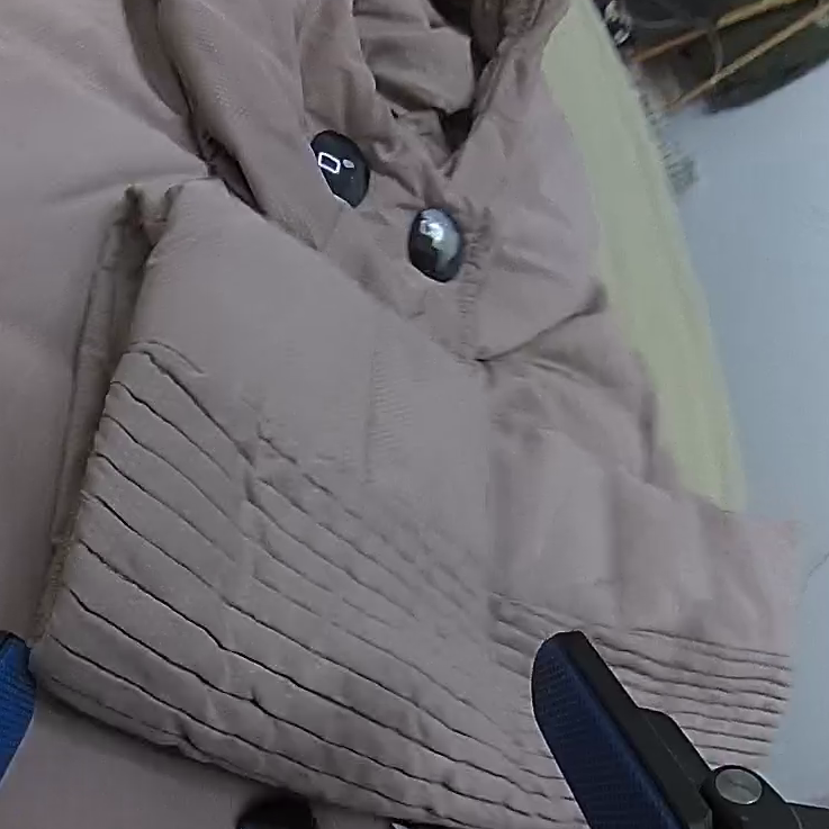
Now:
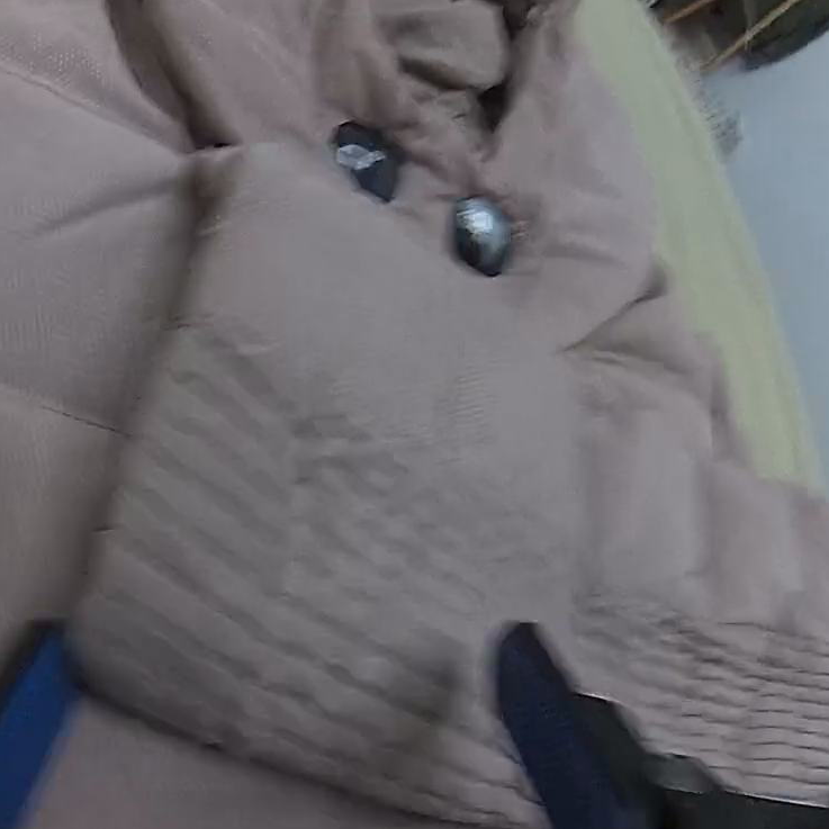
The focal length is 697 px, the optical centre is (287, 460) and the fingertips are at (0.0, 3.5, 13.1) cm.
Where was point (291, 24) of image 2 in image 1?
[286, 38]
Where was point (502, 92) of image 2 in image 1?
[467, 116]
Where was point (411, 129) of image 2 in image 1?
[381, 143]
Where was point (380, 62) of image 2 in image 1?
[360, 79]
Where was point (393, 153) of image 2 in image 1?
[364, 162]
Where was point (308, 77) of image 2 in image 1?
[297, 87]
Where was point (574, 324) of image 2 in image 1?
[515, 330]
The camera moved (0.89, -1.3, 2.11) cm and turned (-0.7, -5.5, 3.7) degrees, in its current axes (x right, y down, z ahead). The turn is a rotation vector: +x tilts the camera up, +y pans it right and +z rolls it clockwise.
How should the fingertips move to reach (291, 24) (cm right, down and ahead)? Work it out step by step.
Same point in image 1: (286, 38)
Lens distortion: too large to triangulate
Estimated depth ≈ 18.6 cm
Right of the camera ≈ 0.1 cm
Down from the camera ≈ -13.6 cm
From the fingertips = (right, down, depth) − fingertips = (0.1, -13.6, 18.6) − (0.0, 3.5, 13.1) = (0.1, -17.1, 5.5) cm
Between the fingers? no
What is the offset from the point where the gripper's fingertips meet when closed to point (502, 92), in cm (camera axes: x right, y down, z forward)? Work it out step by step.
Same point in image 1: (467, 116)
Lens distortion: too large to triangulate
Estimated depth ≈ 26.9 cm
Right of the camera ≈ 9.6 cm
Down from the camera ≈ -16.4 cm
From the fingertips = (right, down, depth) − fingertips = (9.6, -16.4, 26.9) − (0.0, 3.5, 13.1) = (9.6, -19.9, 13.8) cm
Between the fingers? no
